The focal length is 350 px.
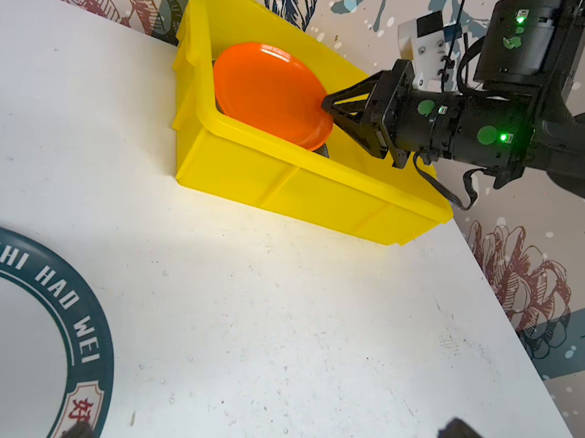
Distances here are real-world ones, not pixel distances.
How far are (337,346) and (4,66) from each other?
399 millimetres

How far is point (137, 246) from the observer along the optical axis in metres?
0.289

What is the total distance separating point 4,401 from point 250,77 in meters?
0.363

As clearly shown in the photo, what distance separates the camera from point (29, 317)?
0.705 ft

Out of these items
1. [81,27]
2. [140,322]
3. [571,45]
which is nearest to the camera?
[140,322]

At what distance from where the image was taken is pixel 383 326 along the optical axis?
437 millimetres

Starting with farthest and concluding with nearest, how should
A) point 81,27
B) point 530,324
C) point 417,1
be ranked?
point 530,324
point 417,1
point 81,27

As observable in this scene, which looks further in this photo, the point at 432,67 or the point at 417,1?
the point at 417,1

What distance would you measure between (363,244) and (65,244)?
1.210ft

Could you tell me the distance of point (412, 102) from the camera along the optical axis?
0.362m

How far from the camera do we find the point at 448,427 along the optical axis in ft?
0.309

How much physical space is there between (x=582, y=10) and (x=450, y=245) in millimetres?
452

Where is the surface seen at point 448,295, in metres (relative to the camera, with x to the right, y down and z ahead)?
(0.243, 0.116, 0.577)

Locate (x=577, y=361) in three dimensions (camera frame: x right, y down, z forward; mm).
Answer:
(490, 234, 642)

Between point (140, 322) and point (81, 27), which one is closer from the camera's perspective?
point (140, 322)

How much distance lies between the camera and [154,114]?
0.384m

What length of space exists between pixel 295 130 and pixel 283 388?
10.57 inches

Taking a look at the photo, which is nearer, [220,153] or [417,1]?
[220,153]

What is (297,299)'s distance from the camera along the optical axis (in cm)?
37.2

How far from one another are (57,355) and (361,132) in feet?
1.087

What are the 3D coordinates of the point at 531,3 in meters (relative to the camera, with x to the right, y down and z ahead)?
(0.179, -0.152, 0.289)

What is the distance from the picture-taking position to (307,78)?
0.449 meters

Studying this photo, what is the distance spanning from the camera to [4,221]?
0.236 metres
